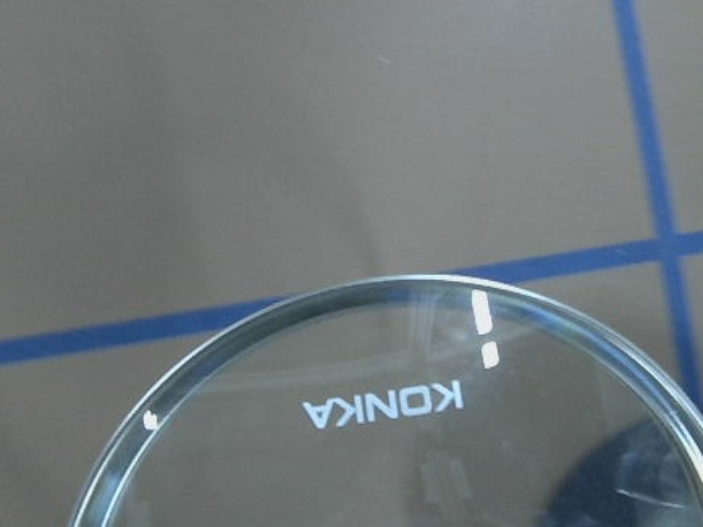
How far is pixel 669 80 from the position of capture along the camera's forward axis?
0.332 meters

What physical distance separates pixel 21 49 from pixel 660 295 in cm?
29.4

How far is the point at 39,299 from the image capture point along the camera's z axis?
0.318 metres

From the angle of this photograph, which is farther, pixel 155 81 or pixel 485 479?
pixel 155 81

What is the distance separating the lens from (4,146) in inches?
12.50

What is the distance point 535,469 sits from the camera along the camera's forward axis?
0.239 m

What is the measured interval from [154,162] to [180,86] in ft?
0.111

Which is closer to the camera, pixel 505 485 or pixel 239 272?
pixel 505 485

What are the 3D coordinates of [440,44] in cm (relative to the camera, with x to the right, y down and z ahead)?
(3.9, -9.5, 32.7)

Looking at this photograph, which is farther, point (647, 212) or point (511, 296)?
point (647, 212)

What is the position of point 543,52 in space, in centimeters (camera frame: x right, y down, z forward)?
(8.5, -9.3, 32.9)

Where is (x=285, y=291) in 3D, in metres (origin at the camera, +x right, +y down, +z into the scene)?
(-0.028, 0.012, 0.323)

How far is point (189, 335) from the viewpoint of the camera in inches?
12.65

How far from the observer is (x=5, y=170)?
31.8cm

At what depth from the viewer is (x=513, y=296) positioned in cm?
22.2

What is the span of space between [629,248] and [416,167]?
0.337 feet

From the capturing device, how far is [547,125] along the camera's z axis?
1.081 ft

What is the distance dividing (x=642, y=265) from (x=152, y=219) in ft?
0.707

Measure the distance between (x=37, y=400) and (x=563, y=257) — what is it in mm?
233

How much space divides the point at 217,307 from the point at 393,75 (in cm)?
12.5

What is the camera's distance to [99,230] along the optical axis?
12.57 inches
